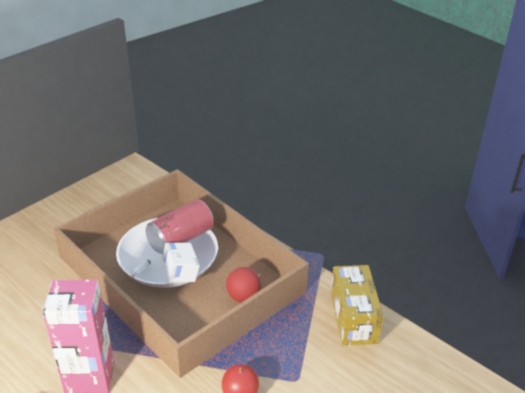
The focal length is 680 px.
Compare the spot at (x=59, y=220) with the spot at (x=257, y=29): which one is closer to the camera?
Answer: It looks like the spot at (x=59, y=220) is nearer.
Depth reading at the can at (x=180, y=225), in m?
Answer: Close to 1.28 m.
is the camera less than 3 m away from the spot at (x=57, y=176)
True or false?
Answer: True
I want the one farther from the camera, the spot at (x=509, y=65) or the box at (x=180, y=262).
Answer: The spot at (x=509, y=65) is the farther one.
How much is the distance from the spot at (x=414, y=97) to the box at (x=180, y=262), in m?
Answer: I get 2.39 m.
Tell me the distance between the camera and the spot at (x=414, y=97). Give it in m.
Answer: Somewhere near 3.35 m.
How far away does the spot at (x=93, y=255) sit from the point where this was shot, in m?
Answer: I'd estimate 1.37 m.
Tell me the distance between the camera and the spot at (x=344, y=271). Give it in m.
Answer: Approximately 1.24 m.
